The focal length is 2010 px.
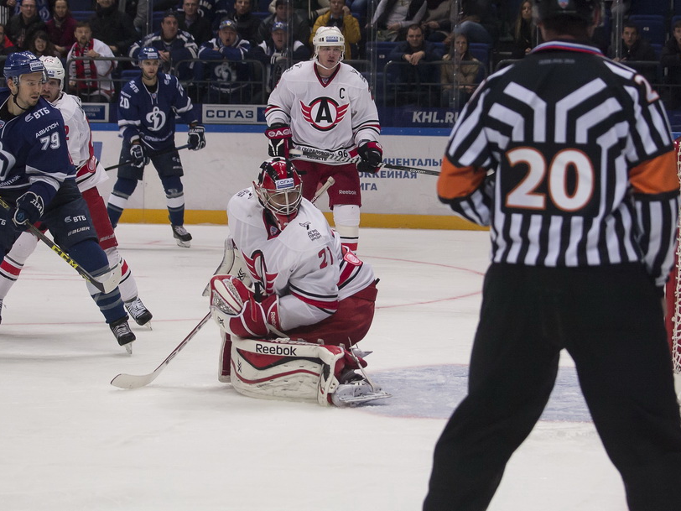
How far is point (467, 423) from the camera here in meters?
3.38

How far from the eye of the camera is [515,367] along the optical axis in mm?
3318

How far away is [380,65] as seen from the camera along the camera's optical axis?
17.7 meters

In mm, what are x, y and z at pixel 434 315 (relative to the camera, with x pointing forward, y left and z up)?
(10155, -472, -301)

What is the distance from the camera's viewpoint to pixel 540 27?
3.45m

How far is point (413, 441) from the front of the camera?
224 inches

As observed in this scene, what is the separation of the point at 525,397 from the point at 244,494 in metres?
1.55

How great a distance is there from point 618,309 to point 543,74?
0.40 meters

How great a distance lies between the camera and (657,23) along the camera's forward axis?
59.5 ft

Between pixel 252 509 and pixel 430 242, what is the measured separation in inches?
469

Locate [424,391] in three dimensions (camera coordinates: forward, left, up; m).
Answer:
(6.89, -0.29, -0.47)

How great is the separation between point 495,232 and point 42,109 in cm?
479

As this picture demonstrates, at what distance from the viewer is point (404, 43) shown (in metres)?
17.7

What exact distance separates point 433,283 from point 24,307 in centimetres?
290

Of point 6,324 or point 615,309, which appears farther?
point 6,324

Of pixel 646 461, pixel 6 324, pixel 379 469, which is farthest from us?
pixel 6 324

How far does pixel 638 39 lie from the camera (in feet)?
56.3

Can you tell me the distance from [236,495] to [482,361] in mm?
1548

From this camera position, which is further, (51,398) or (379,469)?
(51,398)

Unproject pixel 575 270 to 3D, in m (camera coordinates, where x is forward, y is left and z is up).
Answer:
(3.20, -0.37, -0.02)

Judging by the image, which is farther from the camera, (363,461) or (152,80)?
(152,80)

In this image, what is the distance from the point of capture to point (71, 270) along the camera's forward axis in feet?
43.3

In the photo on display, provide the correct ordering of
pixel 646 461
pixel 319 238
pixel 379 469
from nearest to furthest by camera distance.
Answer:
pixel 646 461
pixel 379 469
pixel 319 238
